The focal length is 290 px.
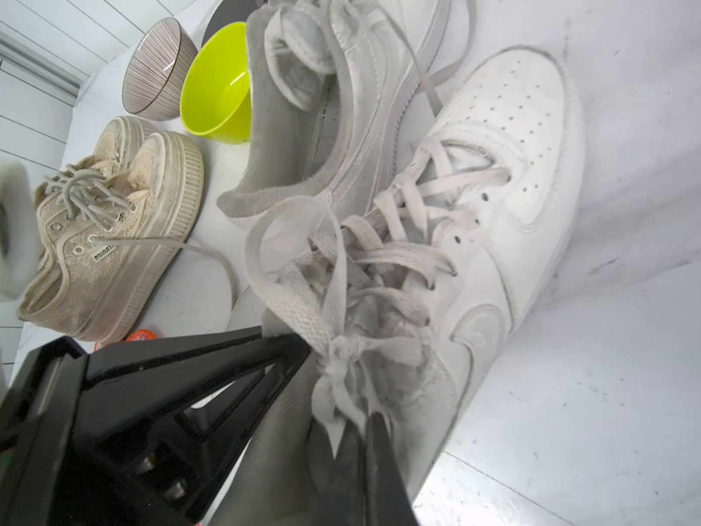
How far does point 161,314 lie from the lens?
361 mm

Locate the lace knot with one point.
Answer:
[337,364]

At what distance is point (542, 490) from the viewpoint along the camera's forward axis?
0.157 m

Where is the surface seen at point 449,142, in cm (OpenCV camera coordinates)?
(5.2, -5.9, 15.2)

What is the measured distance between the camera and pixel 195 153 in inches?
13.86

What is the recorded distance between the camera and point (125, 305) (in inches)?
14.03

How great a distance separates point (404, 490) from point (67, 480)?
9.5 centimetres

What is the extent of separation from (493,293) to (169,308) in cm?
35.7

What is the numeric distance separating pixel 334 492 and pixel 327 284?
6.6 cm

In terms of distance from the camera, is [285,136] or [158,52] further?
[158,52]

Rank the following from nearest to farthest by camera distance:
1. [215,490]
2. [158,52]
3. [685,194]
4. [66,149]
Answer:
[215,490], [685,194], [158,52], [66,149]

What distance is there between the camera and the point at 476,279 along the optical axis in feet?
0.412

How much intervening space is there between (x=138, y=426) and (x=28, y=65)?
86.5 centimetres

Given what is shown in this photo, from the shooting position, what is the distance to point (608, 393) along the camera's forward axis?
15.1 cm

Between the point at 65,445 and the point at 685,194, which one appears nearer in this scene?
the point at 65,445

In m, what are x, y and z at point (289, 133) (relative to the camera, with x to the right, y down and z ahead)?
(-0.042, -0.085, 0.211)

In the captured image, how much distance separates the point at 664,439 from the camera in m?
0.137

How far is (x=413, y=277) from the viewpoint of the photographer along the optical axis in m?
0.121
